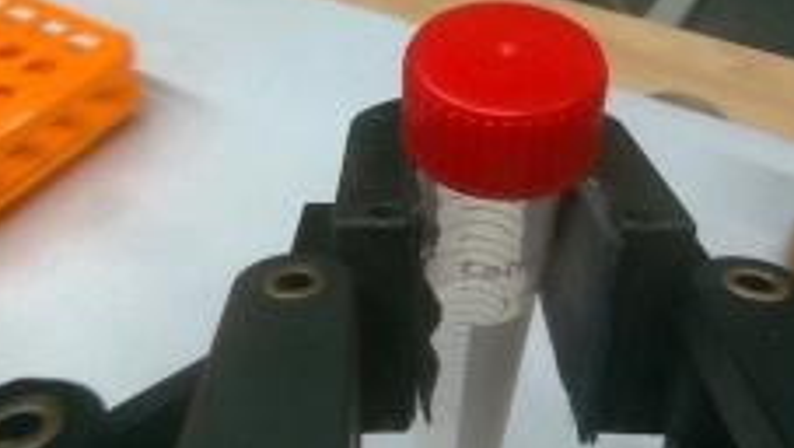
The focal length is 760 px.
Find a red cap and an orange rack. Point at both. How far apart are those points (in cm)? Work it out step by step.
Red cap: at (505, 64), depth: about 8.0 cm
Orange rack: at (5, 82), depth: about 31.9 cm
Offset in the image plane: about 17.9 cm
Depth offset = 31.9 - 8.0 = 23.9 cm
Straight-line distance = sqrt(offset in the image plane^2 + depth offset^2) = sqrt(17.9^2 + 23.9^2) = 29.9 cm
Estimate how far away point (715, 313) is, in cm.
6.6
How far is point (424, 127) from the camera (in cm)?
8.1
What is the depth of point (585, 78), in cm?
7.9
